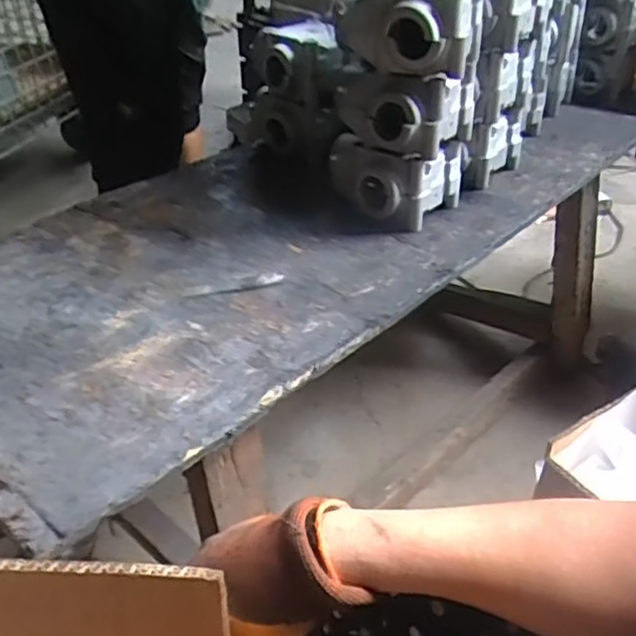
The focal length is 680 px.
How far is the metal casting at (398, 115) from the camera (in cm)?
74.9
